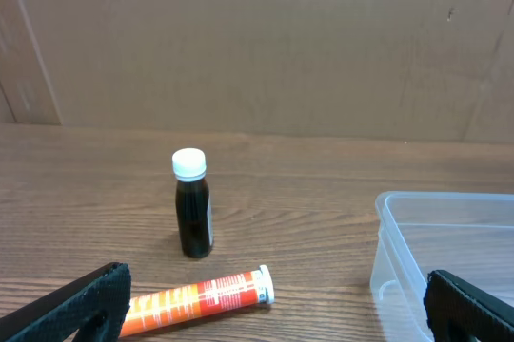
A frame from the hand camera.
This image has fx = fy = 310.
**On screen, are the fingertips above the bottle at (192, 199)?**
no

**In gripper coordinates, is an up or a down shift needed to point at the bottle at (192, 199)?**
down

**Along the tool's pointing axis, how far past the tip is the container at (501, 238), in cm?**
16.6 centimetres

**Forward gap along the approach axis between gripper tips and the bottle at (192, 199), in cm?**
17.9 centimetres

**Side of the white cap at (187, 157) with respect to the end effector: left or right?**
left

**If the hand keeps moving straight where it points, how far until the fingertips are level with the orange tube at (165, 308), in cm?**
10.2 centimetres

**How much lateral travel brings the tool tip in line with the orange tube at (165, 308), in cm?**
left by 9.0 centimetres

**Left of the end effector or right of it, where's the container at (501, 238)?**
right

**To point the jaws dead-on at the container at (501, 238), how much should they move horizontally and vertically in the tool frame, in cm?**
right by 21.5 centimetres / down by 11.5 centimetres

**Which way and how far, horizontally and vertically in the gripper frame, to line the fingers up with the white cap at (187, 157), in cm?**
left by 8.2 centimetres / down by 4.0 centimetres

